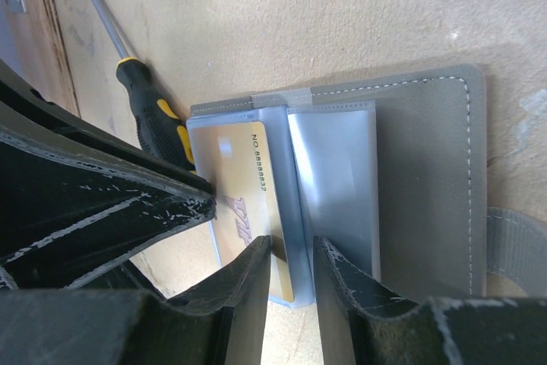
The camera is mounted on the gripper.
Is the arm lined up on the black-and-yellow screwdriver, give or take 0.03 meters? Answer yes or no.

No.

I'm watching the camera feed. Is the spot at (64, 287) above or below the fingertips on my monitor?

Below.

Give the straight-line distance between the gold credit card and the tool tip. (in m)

0.054 meters.

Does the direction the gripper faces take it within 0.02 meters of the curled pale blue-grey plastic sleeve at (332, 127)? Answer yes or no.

No.

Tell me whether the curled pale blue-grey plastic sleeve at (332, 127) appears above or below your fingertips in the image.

Above.

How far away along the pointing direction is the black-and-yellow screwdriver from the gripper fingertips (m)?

0.068 meters.

